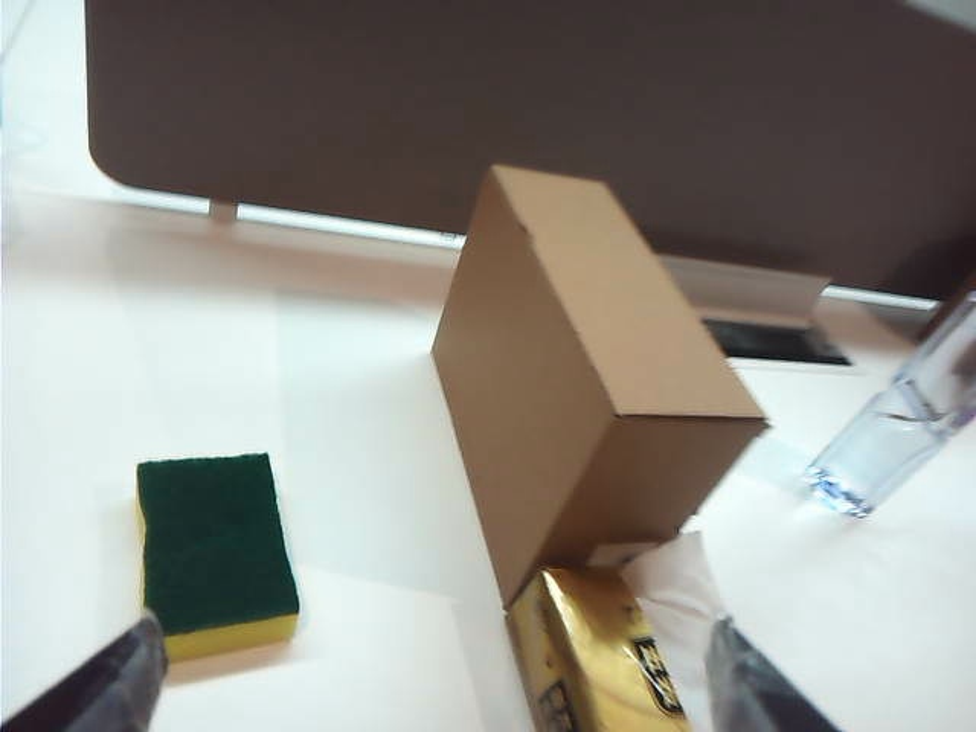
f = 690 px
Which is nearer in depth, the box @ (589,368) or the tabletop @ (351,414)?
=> The box.
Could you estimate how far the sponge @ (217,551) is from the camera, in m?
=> Approximately 0.36 meters.
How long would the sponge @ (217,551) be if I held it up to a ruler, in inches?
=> Around 4 inches long.
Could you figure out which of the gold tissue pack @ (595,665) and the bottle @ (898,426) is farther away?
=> The bottle is deeper.
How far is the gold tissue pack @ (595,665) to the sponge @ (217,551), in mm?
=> They're about 200 millimeters apart.
